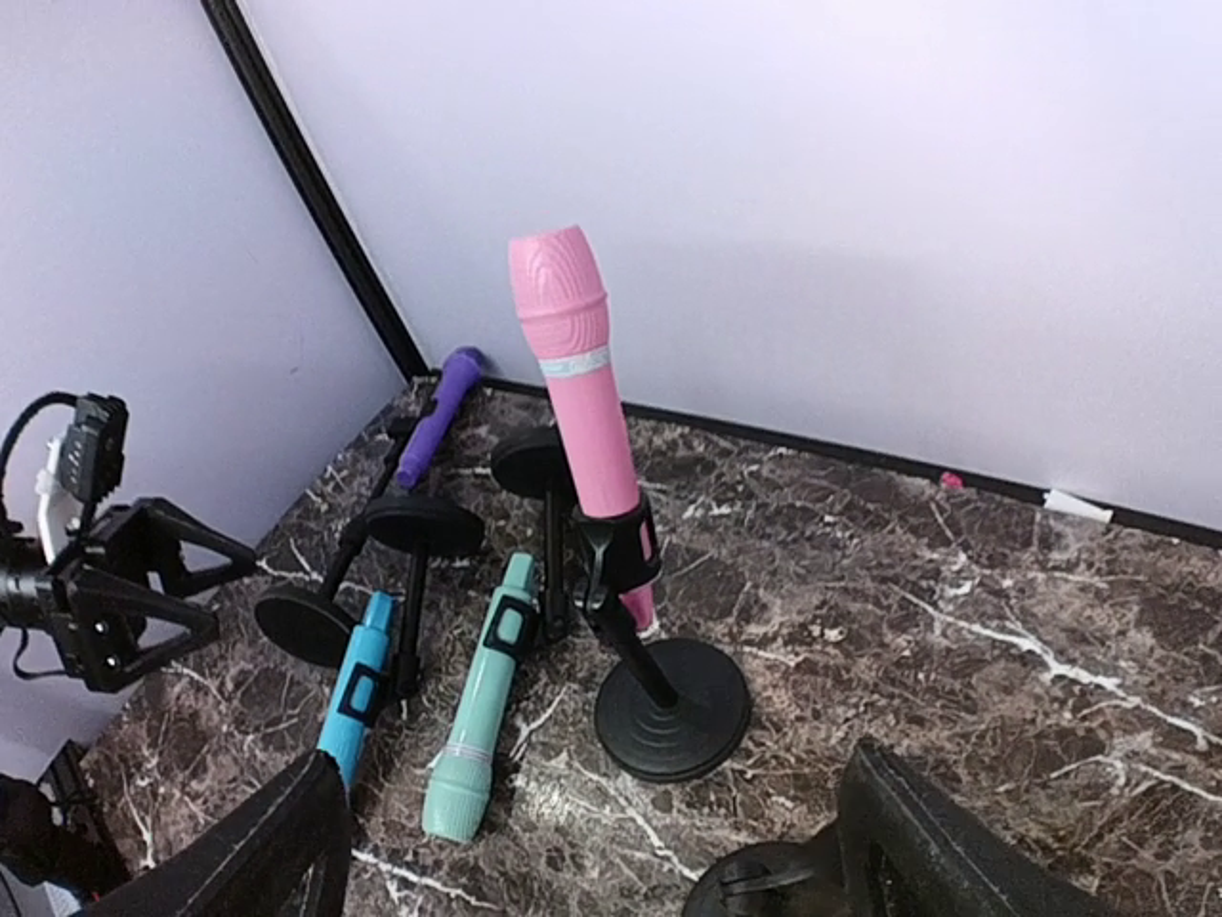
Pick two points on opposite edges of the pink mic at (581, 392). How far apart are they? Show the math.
Actual size ≈ 14.8 cm
Endpoints: (545, 234), (611, 517)
Size in the image = √((611 − 545)² + (517 − 234)²) = 291 px
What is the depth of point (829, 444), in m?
0.595
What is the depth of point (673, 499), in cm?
59.5
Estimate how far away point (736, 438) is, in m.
0.624
